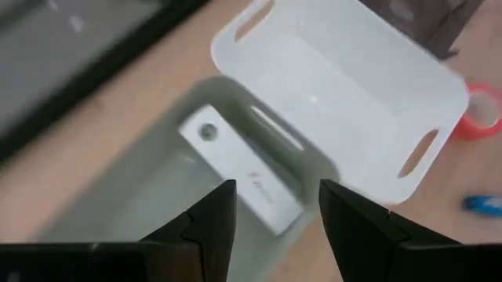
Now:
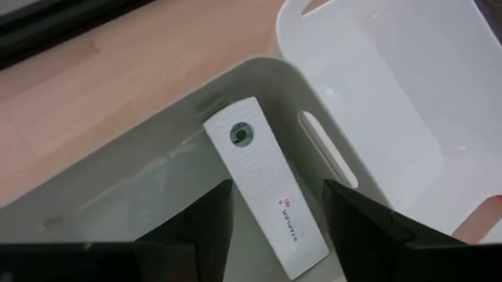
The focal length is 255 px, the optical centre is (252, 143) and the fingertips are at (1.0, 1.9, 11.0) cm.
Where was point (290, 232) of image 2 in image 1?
[264, 197]
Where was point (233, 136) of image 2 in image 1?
[202, 135]
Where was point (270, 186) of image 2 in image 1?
[239, 165]
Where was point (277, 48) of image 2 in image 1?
[216, 68]
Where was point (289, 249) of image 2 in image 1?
[267, 210]
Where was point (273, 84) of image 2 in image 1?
[223, 93]
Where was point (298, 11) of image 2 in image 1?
[230, 39]
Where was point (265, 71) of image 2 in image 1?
[213, 86]
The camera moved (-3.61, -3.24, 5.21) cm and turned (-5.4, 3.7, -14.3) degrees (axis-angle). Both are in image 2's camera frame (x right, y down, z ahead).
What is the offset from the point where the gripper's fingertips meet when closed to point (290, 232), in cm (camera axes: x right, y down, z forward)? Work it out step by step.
In image 1: (264, 197)
Lens distortion: small
With the camera's turn undone = (264, 197) rotated by (5.4, -3.7, 14.3) degrees = (237, 172)
Parallax in y = 172 - 232 = -60 px
Pixels from centre = 172 - 143 = 29 px
Depth = (focal length × move down - pixels from centre × move ahead) / parallax = (255 × (-3.24) - 29 × 5.21) / (-60) = (-826.2 - 151.09) / (-60) = -977.29 / (-60) = 16.3 cm
Right of the camera = (x - centre x) × depth / focal length = (290 - 252) × 16.3 / 255 = 2.4 cm
Down from the camera = (y - centre y) × depth / focal length = (232 - 143) × 16.3 / 255 = 5.7 cm
From the fingertips = (right, down, depth) - fingertips = (2.4, 5.7, 16.3) - (1.0, 1.9, 11.0) = (1.4, 3.8, 5.3) cm
Between the fingers? no
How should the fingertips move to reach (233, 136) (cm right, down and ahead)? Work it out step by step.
In image 1: (202, 135)
Lens distortion: small
With the camera's turn undone = (202, 135) rotated by (5.4, -3.7, 14.3) degrees = (191, 96)
Parallax in x = 191 - 233 = -42 px
Pixels from centre = 191 - 252 = -61 px
Depth = (focal length × move right - pixels from centre × move ahead) / parallax = (255 × (-3.61) - (-61) × 5.21) / (-42) = (-920.55 - (-317.81)) / (-42) = -602.74 / (-42) = 14.4 cm
Right of the camera = (x - centre x) × depth / focal length = (233 - 252) × 14.4 / 255 = -1.1 cm
Down from the camera = (y - centre y) × depth / focal length = (136 - 143) × 14.4 / 255 = -0.4 cm
From the fingertips = (right, down, depth) - fingertips = (-1.1, -0.4, 14.4) - (1.0, 1.9, 11.0) = (-2.1, -2.3, 3.4) cm
Between the fingers? no
